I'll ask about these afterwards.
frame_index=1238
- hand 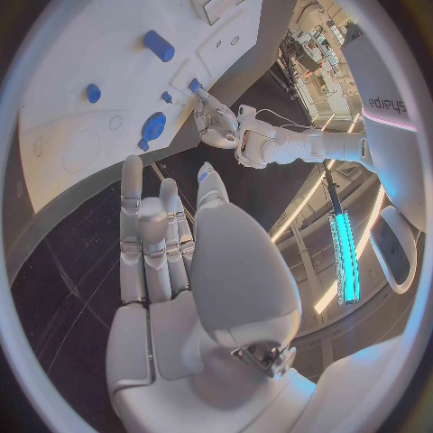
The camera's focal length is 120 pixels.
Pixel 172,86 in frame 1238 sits eighteen centimetres from the camera.
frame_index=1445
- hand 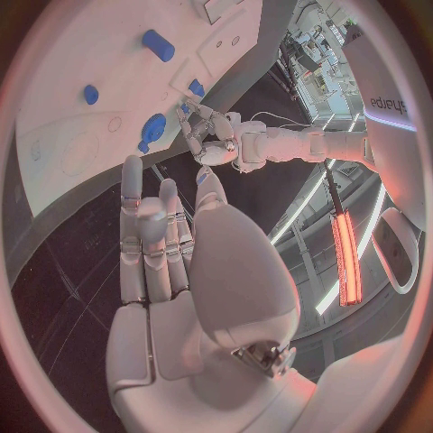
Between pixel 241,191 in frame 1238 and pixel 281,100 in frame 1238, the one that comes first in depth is pixel 281,100 in frame 1238.
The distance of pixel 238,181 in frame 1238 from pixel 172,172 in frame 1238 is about fifty-seven centimetres.
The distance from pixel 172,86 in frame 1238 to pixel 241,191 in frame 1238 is ninety centimetres.
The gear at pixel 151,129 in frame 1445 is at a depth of twenty-one centimetres.
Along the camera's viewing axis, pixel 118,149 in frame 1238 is nineteen centimetres out.
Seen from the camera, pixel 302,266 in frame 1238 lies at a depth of two hundred fifteen centimetres.
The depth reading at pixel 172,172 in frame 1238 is one hundred centimetres.
